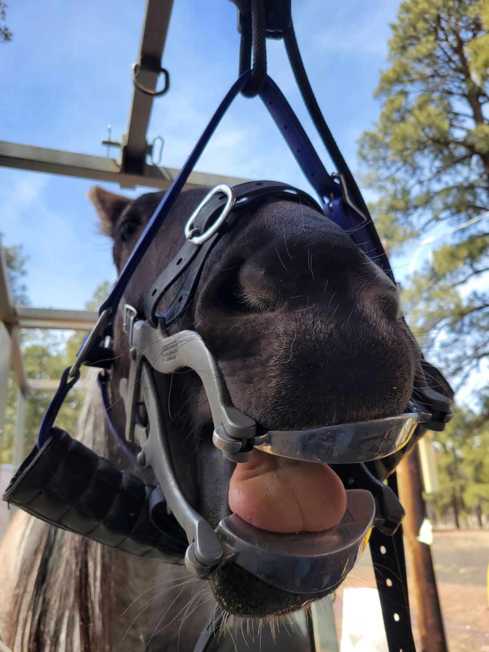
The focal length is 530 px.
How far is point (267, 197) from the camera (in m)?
0.414
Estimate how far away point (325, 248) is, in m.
0.346
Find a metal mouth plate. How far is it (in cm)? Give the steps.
Location: (342, 440)
Opposite edges: (255, 447), (413, 432)
Size in the image = √((413 - 255)² + (447 - 432)²) = 159 px
True size ≈ 8.9 cm
Depth = focal length · true size / size in the image = 530 · 8.9 / 159 = 29.7 cm
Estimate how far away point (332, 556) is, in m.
0.324
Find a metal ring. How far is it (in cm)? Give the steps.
Location: (219, 219)
Opposite edges: (190, 241), (230, 187)
Size in the image = √((230 - 190)² + (241 - 187)²) = 67 px
True size ≈ 4.8 cm
Depth = focal length · true size / size in the image = 530 · 4.8 / 67 = 38.0 cm
